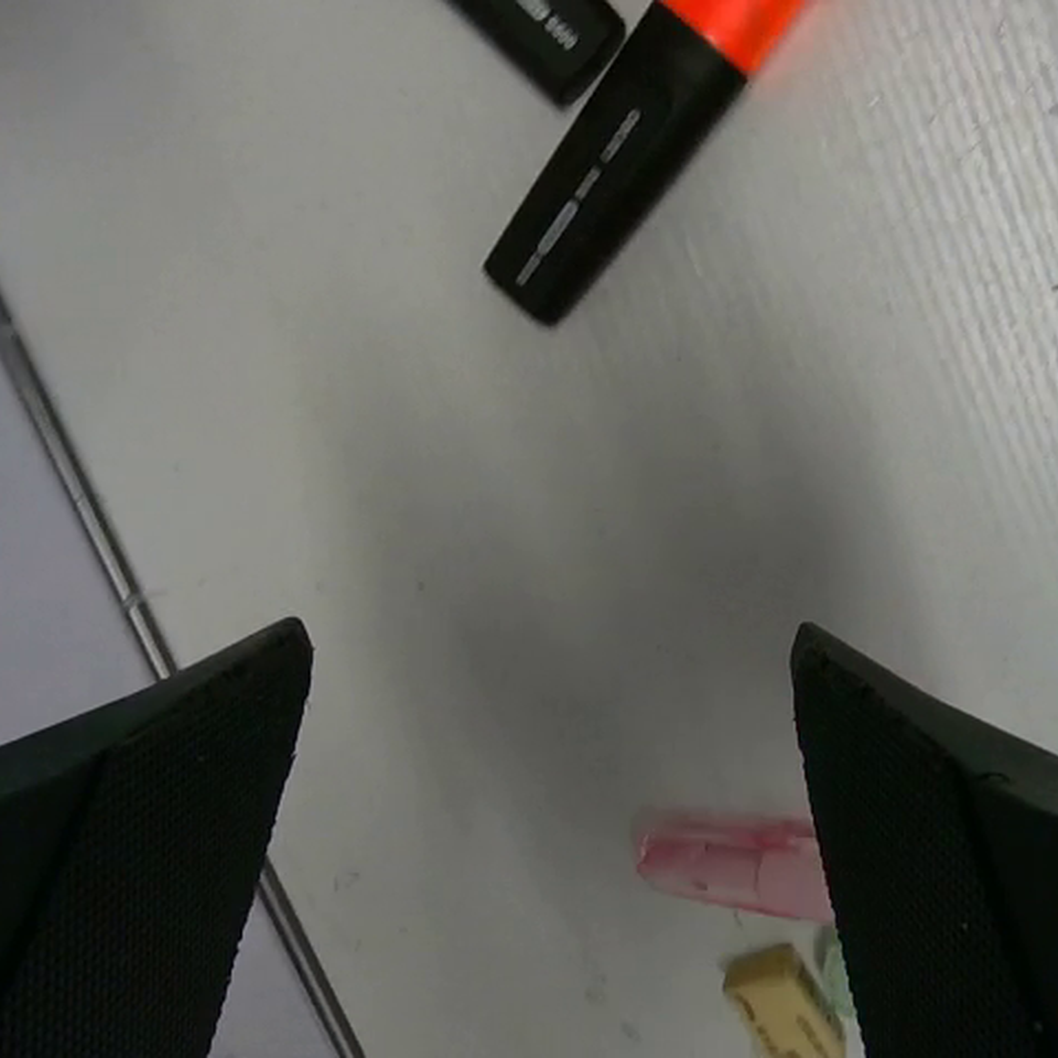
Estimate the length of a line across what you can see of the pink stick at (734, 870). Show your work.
Physical size ≈ 2.5 cm
Edges: (732, 906), (739, 816)
Apparent size = sqrt((739 - 732)^2 + (906 - 816)^2) = 90 px
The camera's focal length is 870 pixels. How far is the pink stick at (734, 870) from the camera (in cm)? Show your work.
Distance = focal length * physical size / apparent size = 870 * 2.5 / 90 = 24.2 cm
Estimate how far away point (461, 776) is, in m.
0.27
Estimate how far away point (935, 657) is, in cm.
21.7
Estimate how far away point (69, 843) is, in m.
0.08
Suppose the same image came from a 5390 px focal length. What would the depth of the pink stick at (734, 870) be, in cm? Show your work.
Distance = focal length * physical size / apparent size = 5390 * 2.5 / 90 = 149.7 cm
